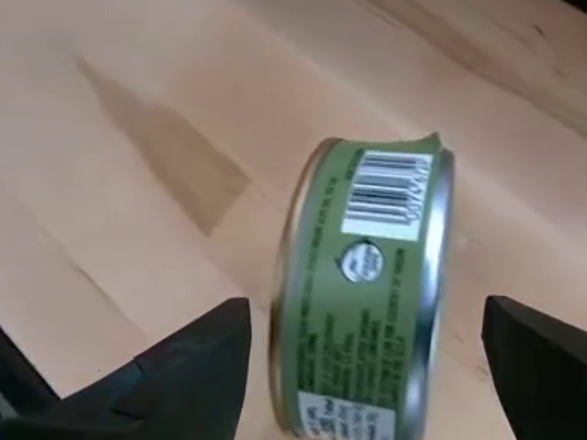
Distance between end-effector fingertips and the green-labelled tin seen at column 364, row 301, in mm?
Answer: 9 millimeters
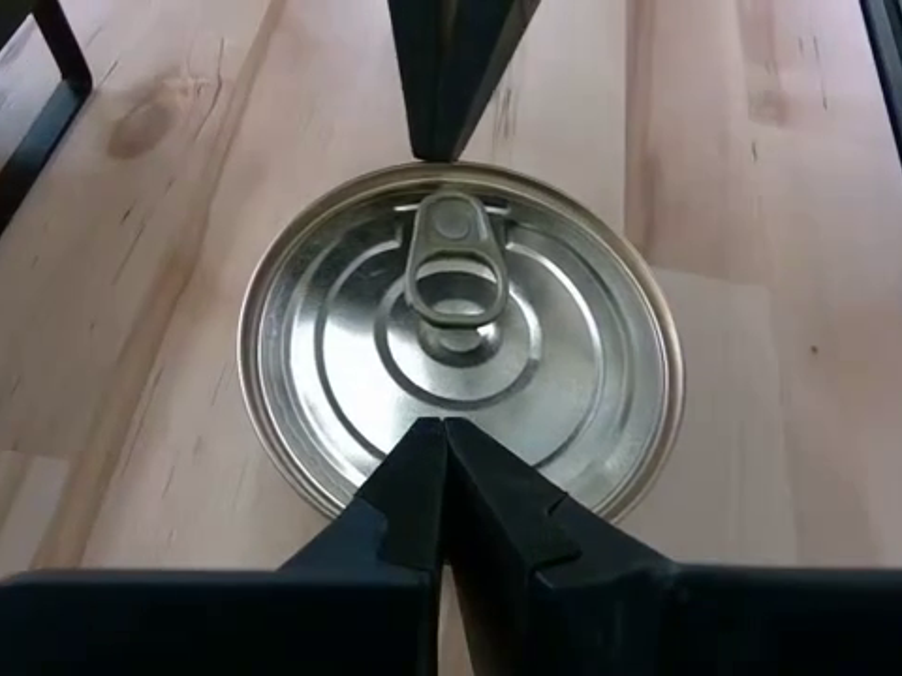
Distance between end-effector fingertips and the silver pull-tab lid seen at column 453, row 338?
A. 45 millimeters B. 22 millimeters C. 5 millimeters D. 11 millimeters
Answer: B
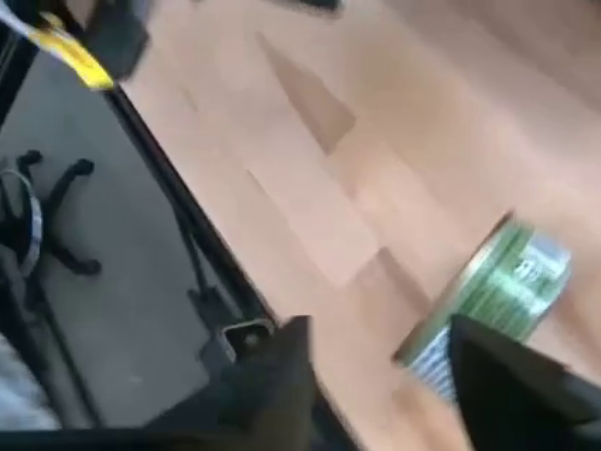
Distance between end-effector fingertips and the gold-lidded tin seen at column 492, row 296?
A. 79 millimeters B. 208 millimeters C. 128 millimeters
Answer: A
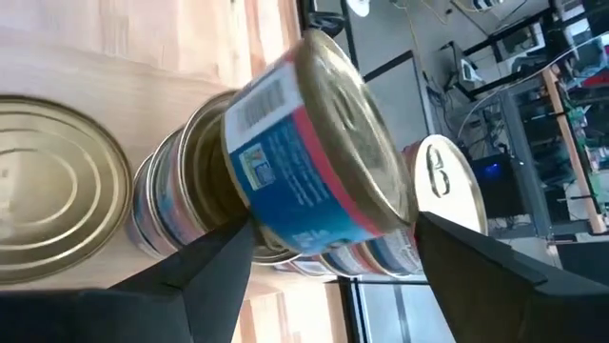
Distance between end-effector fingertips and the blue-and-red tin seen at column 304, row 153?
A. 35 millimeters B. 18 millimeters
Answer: A
